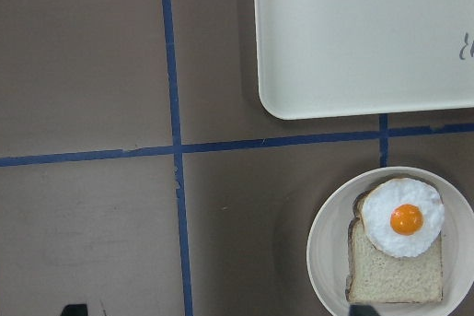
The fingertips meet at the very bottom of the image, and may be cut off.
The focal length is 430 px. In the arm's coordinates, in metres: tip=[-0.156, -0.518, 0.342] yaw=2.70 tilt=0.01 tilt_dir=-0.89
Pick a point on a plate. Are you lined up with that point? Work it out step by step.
Plate: at (328, 263)
Going straight down, the gripper lands at: (195, 180)
Error right in the image ≈ 0.158 m
Error up in the image ≈ -0.101 m
Image right, in the arm's axes = (cos(yaw), sin(yaw)) = (cos(2.70), sin(2.70)) = (-0.904, 0.427)
Image up, in the arm's axes = (-sin(yaw), cos(yaw)) = (-0.427, -0.904)
Move = error right · image right + error up · image up = 0.158 · (-0.904, 0.427) + (-0.101) · (-0.427, -0.904) = (-0.100, 0.159) m
Target = tip + move = (-0.156, -0.518) + (-0.100, 0.159) = (-0.256, -0.359) m
Length of the move = √((-0.100)² + 0.159²) = 0.188 m
Lined up (within 0.02 m)? 0.188 ≥ 0.02, so no
